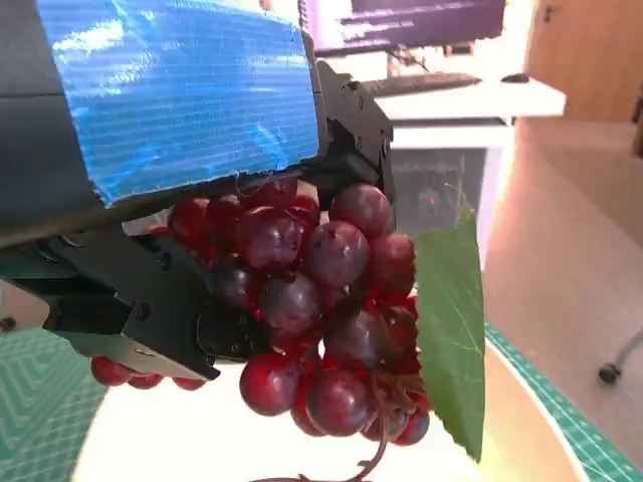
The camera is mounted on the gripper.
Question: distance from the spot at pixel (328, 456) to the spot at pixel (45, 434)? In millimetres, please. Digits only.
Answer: 199

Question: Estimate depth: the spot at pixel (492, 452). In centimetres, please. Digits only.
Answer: 23.0

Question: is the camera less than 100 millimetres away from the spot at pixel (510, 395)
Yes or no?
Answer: No.

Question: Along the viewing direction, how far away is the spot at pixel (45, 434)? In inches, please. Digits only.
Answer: 10.7

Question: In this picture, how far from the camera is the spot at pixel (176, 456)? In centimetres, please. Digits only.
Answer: 23.1

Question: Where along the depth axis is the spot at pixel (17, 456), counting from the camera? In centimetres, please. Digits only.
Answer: 25.9

